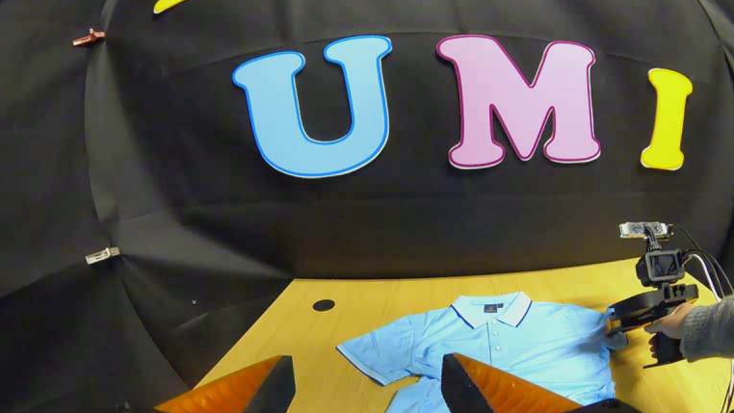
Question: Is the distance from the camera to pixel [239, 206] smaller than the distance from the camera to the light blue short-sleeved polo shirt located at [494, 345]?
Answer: Nope

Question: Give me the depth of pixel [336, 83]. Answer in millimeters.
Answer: It's roughly 562 mm from the lens.

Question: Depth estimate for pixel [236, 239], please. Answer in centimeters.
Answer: 72.2 cm, roughly.

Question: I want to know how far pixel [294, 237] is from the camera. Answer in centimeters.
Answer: The camera is 71.8 cm from pixel [294, 237].

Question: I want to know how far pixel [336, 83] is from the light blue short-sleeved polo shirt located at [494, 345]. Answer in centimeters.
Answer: Looks like 62.8 cm.

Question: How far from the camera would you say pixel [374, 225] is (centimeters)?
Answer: Around 67.4 cm.

